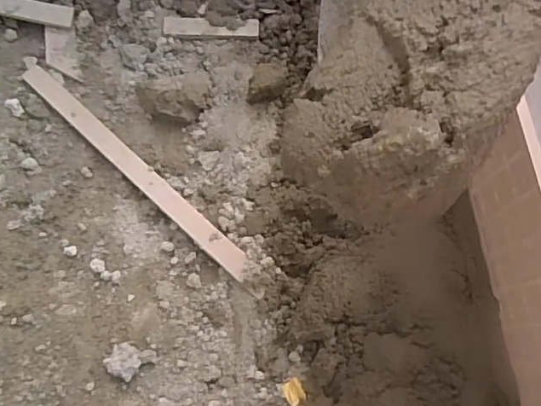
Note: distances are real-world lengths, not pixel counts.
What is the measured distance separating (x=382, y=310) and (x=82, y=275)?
0.244 m

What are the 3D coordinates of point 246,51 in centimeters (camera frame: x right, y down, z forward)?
(-2.2, -14.0, 48.4)

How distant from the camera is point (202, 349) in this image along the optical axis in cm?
41.4

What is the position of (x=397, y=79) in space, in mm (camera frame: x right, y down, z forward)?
(51, -49, 206)

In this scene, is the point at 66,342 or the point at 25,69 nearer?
the point at 66,342

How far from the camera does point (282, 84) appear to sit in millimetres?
451

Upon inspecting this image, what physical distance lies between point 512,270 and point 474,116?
0.596 feet

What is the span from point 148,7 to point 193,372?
13.00 inches

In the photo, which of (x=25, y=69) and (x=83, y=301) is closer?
(x=83, y=301)

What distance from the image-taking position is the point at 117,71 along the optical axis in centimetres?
47.9

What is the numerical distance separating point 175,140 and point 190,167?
0.030 meters

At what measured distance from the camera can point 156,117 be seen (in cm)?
47.3

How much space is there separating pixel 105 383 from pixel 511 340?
30.0 cm

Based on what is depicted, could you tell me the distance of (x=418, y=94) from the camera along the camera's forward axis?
195mm

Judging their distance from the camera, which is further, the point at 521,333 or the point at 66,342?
the point at 66,342

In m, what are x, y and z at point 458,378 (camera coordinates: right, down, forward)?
(0.140, 0.130, 0.380)

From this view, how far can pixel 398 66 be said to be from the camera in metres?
0.208

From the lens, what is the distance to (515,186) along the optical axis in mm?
309

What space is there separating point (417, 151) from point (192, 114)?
316 mm

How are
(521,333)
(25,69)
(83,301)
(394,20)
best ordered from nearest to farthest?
(394,20) → (521,333) → (83,301) → (25,69)

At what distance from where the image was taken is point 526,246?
30.8 cm

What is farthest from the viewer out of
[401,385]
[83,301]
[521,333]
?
[83,301]

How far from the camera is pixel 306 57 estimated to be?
0.462 metres
